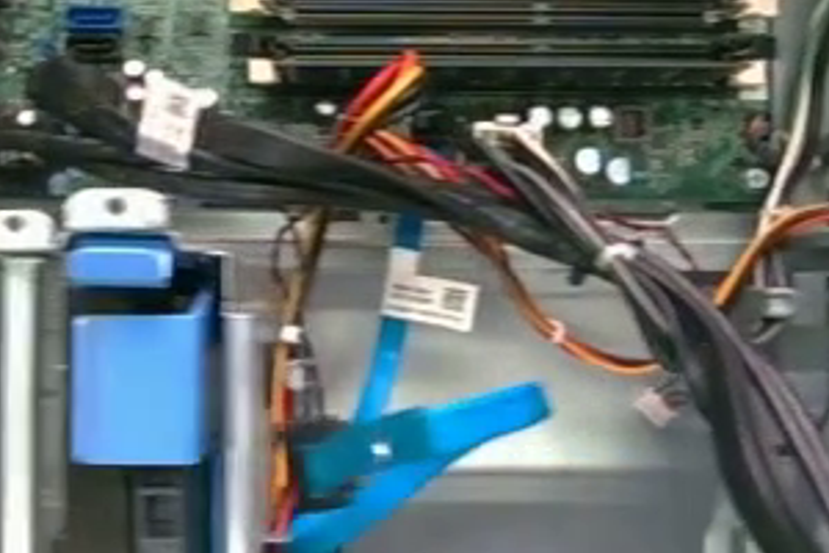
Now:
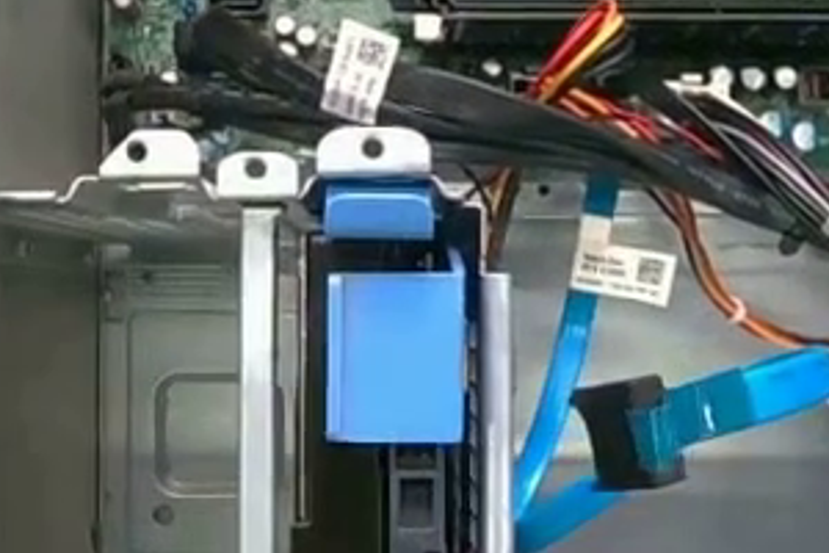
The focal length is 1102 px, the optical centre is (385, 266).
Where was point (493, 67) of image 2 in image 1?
[325, 107]
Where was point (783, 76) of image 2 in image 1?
[598, 115]
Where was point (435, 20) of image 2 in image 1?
[268, 65]
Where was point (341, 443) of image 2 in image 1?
[85, 465]
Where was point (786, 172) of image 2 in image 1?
[566, 211]
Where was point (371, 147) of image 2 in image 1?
[115, 206]
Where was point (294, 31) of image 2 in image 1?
[143, 74]
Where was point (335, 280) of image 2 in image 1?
[82, 322]
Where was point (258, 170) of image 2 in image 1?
[17, 224]
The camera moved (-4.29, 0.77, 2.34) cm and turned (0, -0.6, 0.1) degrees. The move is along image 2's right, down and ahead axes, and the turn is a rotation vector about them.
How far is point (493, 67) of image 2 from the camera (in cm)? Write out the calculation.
Same point in image 1: (325, 107)
Lens distortion: small
Corrected for the turn = (325, 107) rotated by (0, 0.6, -0.1) degrees = (336, 107)
Shift in x = 336 - 493 = -157 px
Pixels from centre = 336 - 385 = -49 px
Depth = (focal length * move right - pixels from centre * move ahead) / shift = (1102 * (-4.29) - (-49) * 2.34) / (-157) = (-4727.58 - (-114.66)) / (-157) = -4612.92 / (-157) = 29.4 cm
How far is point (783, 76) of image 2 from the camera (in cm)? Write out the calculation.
Same point in image 1: (598, 115)
Lens distortion: small
Corrected for the turn = (598, 115) rotated by (0, 0.6, -0.1) degrees = (610, 114)
Shift in x = 610 - 783 = -173 px
Pixels from centre = 610 - 385 = 225 px
Depth = (focal length * move right - pixels from centre * move ahead) / shift = (1102 * (-4.29) - 225 * 2.34) / (-173) = (-4727.58 - 526.5) / (-173) = -5254.08 / (-173) = 30.4 cm
